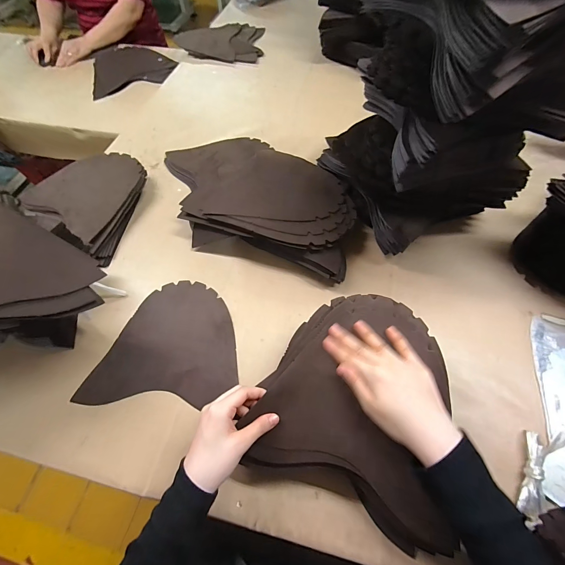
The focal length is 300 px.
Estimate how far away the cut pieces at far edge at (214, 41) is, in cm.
102.0
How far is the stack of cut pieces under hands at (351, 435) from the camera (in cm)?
38.7
